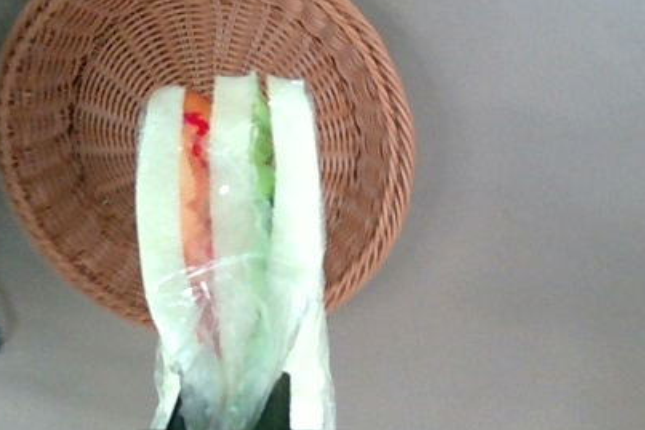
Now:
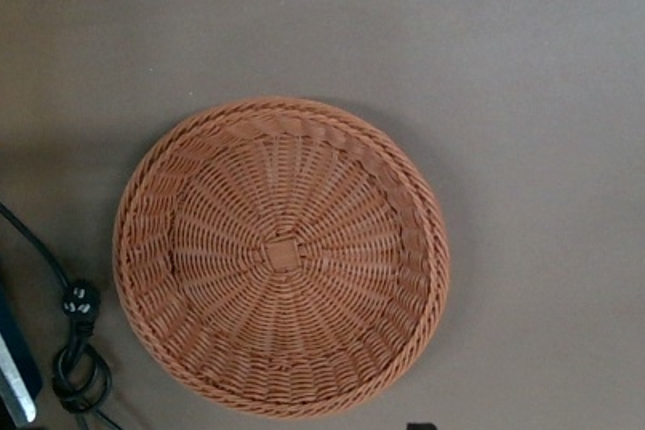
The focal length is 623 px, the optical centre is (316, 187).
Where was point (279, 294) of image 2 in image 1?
hidden
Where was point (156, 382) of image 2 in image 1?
[24, 252]
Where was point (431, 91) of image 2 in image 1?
out of view
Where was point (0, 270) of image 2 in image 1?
out of view
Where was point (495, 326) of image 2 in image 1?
[430, 289]
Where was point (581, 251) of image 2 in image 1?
[553, 233]
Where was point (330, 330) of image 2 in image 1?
hidden
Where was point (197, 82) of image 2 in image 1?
out of view
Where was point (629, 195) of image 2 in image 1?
[628, 186]
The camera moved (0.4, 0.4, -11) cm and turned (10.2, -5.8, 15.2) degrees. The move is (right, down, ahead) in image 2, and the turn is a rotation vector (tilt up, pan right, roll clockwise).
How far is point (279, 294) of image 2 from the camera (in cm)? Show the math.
In image 1: hidden, so can't triangulate
Estimated depth ≈ 58.5 cm
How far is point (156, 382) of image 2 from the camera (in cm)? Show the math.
In image 1: (24, 252)
Lens distortion: small
With the camera's turn undone = (24, 252) rotated by (-10.2, 5.8, -15.2) degrees = (128, 429)
Parallax in y = 429 − 382 = 47 px
Pixels from centre = 429 − 187 = 242 px
Depth = (focal length × move down − pixels from centre × move ahead) / parallax = (623 × 0.4 − 242 × (-11)) / 47 = (249.2 − (-2662)) / 47 = 2911.2 / 47 = 61.9 cm
